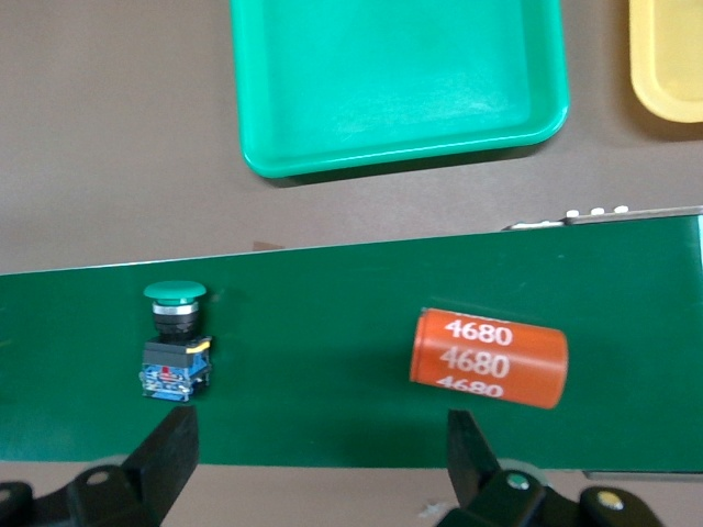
Swinging the camera left or right would put the orange cylinder located at column 499, row 359 farther from the centre of view. Which is it?
A. right
B. left
-> B
If the robot clears objects from left to right in the image, which does it pick first, the green-capped button located at column 169, row 293 or the orange cylinder located at column 499, row 359?
A. the green-capped button
B. the orange cylinder
-> A
